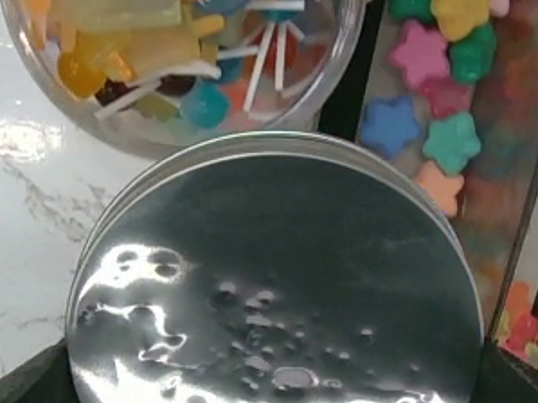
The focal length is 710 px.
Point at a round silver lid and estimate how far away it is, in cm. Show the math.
Position in the image: (272, 286)
Edge pixels: (65, 326), (481, 326)
Size in the image = 481 − 65 = 416 px
True size ≈ 7.9 cm
Distance from the camera = focal length × true size ÷ size in the image = 710 × 7.9 ÷ 416 = 13.5 cm
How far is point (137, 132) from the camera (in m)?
0.189
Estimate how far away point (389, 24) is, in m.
0.261
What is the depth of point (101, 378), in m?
0.136
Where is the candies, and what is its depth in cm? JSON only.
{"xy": [443, 8], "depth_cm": 24.0}
